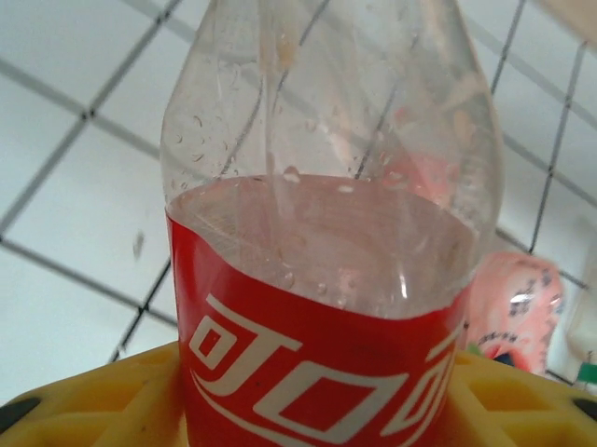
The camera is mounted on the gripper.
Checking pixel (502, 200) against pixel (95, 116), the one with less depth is pixel (95, 116).
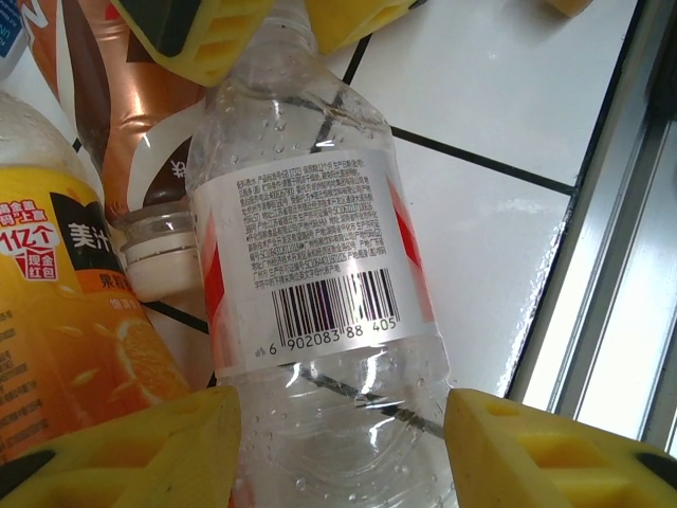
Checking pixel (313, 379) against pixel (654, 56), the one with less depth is pixel (313, 379).
